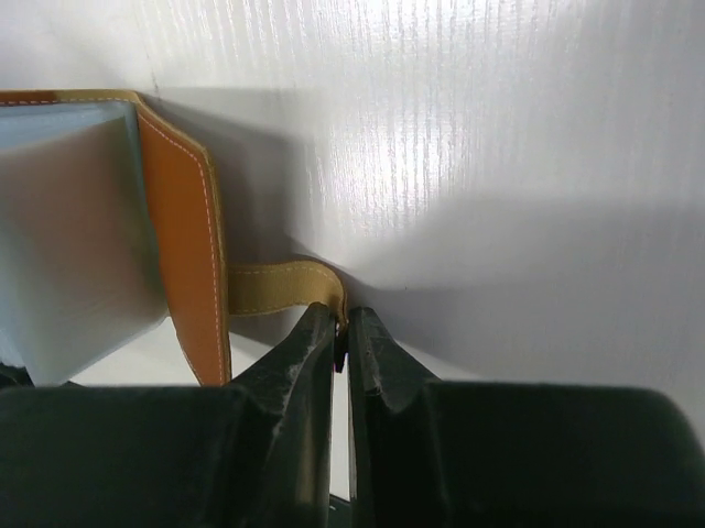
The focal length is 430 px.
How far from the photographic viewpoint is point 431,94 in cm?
11.3

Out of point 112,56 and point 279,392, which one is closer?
point 279,392

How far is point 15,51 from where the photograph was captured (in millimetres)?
173

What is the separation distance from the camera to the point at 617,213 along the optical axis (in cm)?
10.7

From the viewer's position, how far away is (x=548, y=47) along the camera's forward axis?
0.098 m

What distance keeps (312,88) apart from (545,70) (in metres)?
0.064

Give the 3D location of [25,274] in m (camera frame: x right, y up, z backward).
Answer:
(-0.106, -0.003, -0.136)

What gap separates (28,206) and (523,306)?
0.156 metres

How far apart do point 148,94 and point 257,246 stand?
6.8 centimetres

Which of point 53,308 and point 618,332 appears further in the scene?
point 53,308

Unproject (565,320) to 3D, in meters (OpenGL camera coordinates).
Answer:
(0.062, -0.016, -0.125)

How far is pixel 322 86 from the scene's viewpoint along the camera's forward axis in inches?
4.91

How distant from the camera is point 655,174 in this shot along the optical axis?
10.0 cm

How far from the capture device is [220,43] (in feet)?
0.434

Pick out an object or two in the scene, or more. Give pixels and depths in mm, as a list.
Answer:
- brown cover [182,242]: 142 mm

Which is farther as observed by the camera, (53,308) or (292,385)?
(53,308)

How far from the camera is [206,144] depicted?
0.500 ft

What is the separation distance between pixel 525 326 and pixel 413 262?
3.9cm
